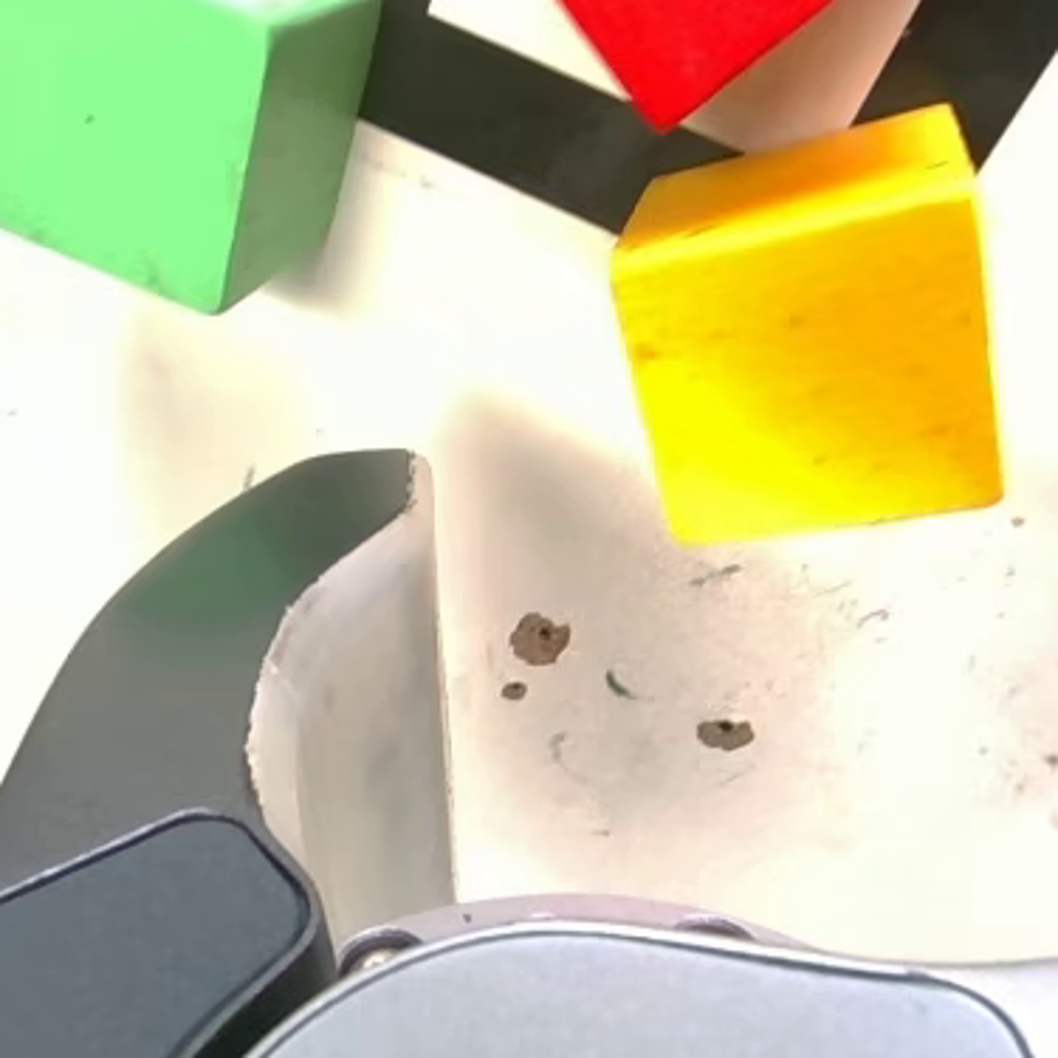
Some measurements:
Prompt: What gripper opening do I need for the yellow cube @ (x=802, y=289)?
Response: 3.9 centimeters

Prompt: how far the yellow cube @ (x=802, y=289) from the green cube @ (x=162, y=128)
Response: 8.1 centimeters

